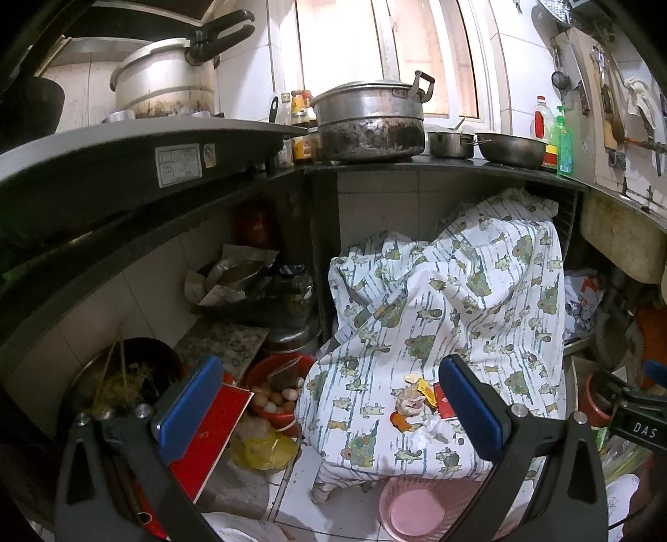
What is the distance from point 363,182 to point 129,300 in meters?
0.854

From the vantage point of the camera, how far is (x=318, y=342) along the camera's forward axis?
2.807ft

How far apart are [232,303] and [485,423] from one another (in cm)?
68.8

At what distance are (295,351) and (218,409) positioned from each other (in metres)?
0.436

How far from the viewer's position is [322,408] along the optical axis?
50.6 centimetres

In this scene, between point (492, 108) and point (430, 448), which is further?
point (492, 108)

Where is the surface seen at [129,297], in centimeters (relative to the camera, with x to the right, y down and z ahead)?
(-54.7, 4.5, 53.3)

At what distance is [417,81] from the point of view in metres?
0.373

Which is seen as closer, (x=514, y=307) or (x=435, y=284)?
(x=435, y=284)

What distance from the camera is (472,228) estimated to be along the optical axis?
590 mm

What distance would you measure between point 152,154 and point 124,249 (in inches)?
3.56

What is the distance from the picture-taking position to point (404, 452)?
0.398m

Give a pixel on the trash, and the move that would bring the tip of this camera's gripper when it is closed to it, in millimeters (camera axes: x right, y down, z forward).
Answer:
[417, 407], offset (177, 225, 330)

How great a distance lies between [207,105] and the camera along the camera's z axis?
39.1cm

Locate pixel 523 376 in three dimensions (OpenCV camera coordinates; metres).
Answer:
(0.497, 0.246, 0.489)

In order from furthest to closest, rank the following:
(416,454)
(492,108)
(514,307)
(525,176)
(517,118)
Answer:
(492,108), (517,118), (514,307), (525,176), (416,454)

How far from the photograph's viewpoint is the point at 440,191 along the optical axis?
2.705 feet

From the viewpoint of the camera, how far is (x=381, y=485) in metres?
0.579
